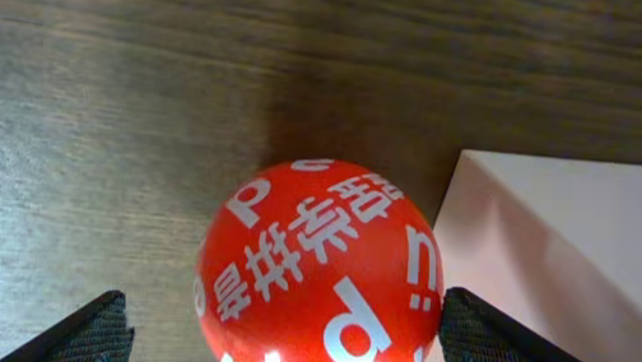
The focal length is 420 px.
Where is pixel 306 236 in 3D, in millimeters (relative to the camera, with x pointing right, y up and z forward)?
(-3, -11, 86)

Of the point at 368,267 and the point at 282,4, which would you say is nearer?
the point at 368,267

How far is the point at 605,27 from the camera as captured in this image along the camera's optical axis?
125mm

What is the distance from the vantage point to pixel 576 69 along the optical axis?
130 millimetres

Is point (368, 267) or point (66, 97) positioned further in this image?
point (66, 97)

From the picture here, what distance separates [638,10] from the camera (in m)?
0.124

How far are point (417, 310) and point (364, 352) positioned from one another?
0.046 ft

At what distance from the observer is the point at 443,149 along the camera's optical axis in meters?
0.137

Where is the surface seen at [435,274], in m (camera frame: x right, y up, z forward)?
(0.025, -0.021, 0.094)

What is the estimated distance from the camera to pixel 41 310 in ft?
0.471

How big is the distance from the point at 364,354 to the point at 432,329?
0.062 feet

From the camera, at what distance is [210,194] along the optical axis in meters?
0.132

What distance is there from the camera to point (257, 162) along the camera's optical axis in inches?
5.06

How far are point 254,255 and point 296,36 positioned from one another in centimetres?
6.1

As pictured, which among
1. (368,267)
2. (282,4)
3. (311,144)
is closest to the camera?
(368,267)

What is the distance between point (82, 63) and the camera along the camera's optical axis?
0.106 metres

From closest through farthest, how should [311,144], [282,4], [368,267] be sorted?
1. [368,267]
2. [282,4]
3. [311,144]

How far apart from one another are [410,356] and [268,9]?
0.090 m

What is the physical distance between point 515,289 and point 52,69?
0.134 m

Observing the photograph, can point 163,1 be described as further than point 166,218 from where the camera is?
No

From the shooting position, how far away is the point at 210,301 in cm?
9.0

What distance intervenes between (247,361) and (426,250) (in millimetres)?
45

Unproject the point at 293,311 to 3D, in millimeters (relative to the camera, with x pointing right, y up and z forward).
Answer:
(-5, -25, 81)
